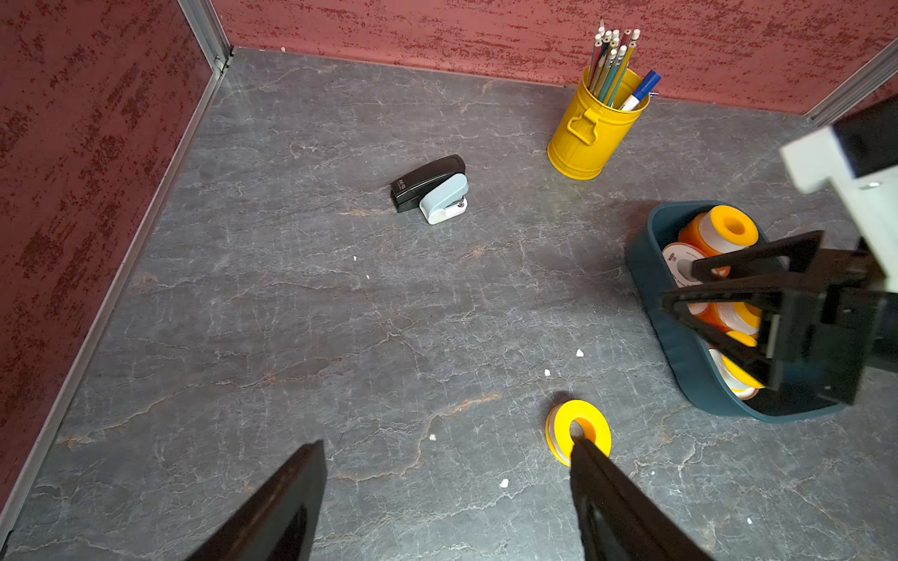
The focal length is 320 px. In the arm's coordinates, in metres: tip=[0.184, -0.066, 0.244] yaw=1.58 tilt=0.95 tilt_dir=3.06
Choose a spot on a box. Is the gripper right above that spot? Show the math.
Box: pixel (652, 273)
Where the gripper would land: (414, 453)
Offset right in the image ≈ 0.275 m
Offset up in the image ≈ 0.178 m
Image right, in the arm's axes = (cos(yaw), sin(yaw)) = (cos(1.58), sin(1.58)) = (-0.009, 1.000)
Image up, in the arm's axes = (-sin(yaw), cos(yaw)) = (-1.000, -0.009)
Move = offset right * image right + offset up * image up = 0.275 * (-0.009, 1.000) + 0.178 * (-1.000, -0.009) = (-0.180, 0.273) m
Target = tip + move = (0.184, -0.066) + (-0.180, 0.273) = (0.004, 0.207) m
Length of the move = sqrt((-0.180)^2 + 0.273^2) = 0.327 m
Lined up (within 0.02 m)? 0.327 >= 0.02, so no
